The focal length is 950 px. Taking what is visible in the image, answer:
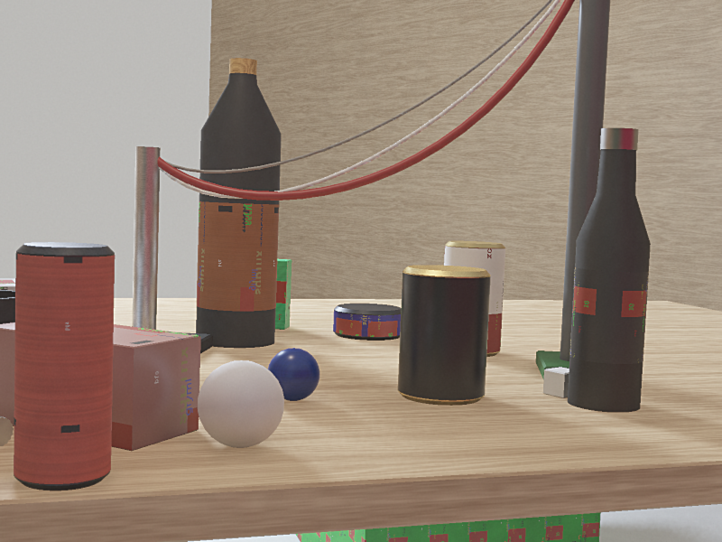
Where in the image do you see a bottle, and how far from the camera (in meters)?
(238, 222), 1.008 meters

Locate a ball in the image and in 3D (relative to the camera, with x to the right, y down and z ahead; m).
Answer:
(295,373), at (-0.052, 0.081, 0.749)

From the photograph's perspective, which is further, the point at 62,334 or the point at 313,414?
the point at 313,414

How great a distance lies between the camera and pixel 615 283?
0.77 m

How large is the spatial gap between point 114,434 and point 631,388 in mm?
415

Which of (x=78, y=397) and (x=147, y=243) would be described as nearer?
(x=78, y=397)

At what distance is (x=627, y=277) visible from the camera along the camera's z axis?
76.5cm

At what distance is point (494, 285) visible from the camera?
1017 mm

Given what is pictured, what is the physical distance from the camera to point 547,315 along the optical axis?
1.42m

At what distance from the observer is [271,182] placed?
1.02 metres

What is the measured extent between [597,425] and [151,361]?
342mm

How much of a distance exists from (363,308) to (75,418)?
2.069 feet

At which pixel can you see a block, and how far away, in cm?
[556,382], 82.5 cm

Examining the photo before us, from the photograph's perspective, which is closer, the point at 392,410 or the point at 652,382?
the point at 392,410

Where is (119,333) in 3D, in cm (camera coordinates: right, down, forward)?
(-16.6, 4.3, 65.1)

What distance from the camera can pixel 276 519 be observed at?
54.7 cm

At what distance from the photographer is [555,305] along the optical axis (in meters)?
1.57

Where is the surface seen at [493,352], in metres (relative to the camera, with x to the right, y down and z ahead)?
(0.143, 0.088, 1.025)

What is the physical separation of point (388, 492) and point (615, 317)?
292mm

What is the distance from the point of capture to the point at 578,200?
35.96 inches
